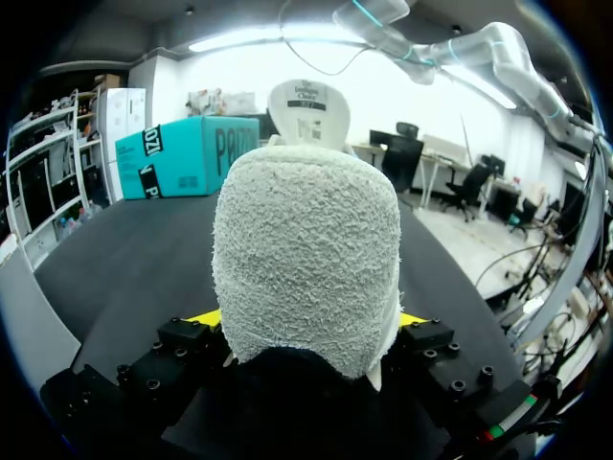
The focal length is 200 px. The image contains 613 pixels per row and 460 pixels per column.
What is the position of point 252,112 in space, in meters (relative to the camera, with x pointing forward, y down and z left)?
(2.382, -1.727, 0.783)

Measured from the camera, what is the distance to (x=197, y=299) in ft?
0.465

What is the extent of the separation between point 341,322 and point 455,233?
2640mm

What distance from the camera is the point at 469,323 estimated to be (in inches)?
4.86

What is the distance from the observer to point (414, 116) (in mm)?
2529

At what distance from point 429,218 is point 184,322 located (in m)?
2.794

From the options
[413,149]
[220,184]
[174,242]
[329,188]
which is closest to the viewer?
[329,188]

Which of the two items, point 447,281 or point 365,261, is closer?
point 365,261

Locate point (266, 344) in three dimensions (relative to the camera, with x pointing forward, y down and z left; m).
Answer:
(0.059, 0.036, 0.014)

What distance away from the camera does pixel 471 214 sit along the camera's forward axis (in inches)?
98.49

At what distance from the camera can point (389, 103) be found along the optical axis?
2.470 meters

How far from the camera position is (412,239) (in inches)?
9.88

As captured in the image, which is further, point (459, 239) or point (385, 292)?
point (459, 239)

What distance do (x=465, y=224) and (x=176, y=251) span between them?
3173 mm

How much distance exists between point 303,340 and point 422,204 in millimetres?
3084

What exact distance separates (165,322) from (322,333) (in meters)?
0.132

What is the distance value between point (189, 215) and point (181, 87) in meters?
3.878

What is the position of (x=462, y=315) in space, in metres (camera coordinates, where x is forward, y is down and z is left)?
(0.133, 0.072, -0.138)

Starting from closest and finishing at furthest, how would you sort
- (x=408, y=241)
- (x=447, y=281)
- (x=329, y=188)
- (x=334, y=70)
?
(x=329, y=188), (x=447, y=281), (x=408, y=241), (x=334, y=70)

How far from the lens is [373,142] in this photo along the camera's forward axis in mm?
2534

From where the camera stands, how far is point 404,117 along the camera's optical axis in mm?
2554

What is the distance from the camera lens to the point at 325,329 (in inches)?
2.27

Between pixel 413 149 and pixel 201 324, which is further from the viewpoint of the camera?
pixel 413 149
